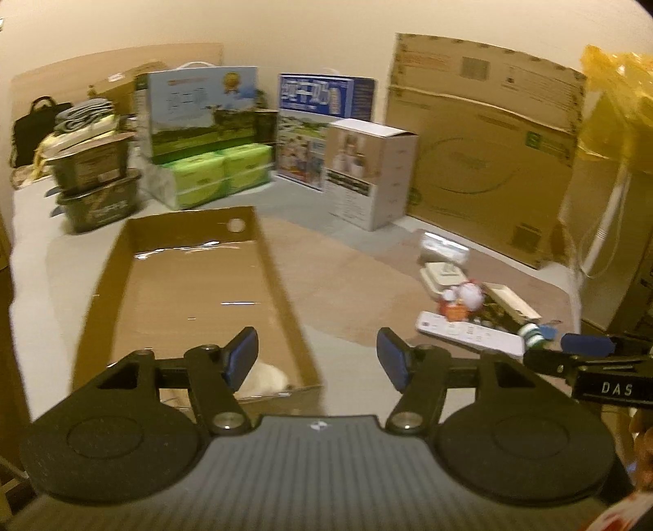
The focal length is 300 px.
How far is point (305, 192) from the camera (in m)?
0.695
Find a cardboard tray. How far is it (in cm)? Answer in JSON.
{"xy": [184, 279], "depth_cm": 39.6}
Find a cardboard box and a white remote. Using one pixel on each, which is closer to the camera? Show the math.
Cardboard box: at (368, 163), depth: about 50.5 cm
White remote: at (477, 336), depth: about 32.7 cm
Compare the depths: 32.7 < 50.5
Closer: white remote
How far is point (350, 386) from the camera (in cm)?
28.4
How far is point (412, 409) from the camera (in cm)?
6.4
